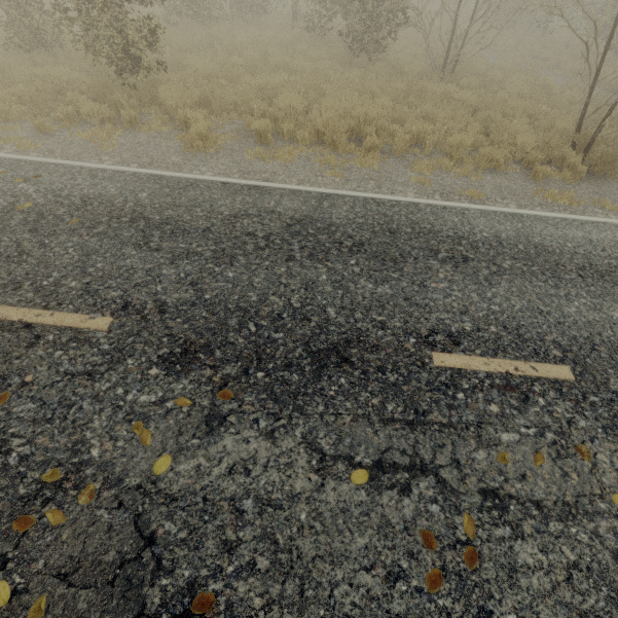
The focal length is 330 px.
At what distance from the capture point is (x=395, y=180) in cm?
685

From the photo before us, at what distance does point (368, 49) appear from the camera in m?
13.0

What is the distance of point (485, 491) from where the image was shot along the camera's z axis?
2667 millimetres

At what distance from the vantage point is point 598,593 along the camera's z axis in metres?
2.27

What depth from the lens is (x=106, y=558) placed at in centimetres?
228

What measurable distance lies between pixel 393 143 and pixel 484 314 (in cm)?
574

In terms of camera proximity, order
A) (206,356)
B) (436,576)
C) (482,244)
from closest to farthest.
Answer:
1. (436,576)
2. (206,356)
3. (482,244)

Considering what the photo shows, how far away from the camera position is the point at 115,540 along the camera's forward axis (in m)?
2.35

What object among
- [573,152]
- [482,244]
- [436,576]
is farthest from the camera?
[573,152]

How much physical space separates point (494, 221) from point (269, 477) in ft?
17.8

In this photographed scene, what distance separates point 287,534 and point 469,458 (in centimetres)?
165

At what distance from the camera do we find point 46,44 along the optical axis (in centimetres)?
1059

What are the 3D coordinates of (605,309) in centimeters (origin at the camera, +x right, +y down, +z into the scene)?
(385, 0, 420)

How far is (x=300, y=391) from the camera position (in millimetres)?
3169

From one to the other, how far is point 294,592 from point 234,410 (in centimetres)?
139

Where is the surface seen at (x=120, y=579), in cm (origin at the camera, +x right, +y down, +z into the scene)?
(-125, 180, 222)

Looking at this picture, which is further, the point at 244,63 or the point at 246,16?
the point at 246,16

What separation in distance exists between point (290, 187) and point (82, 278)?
11.9 feet

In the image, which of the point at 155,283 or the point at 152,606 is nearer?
the point at 152,606

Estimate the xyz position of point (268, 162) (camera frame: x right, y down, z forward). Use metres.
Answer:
(-0.84, -3.08, 6.95)

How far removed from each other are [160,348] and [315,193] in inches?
153

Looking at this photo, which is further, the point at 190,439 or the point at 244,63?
the point at 244,63

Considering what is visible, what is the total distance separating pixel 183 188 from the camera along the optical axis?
572 centimetres
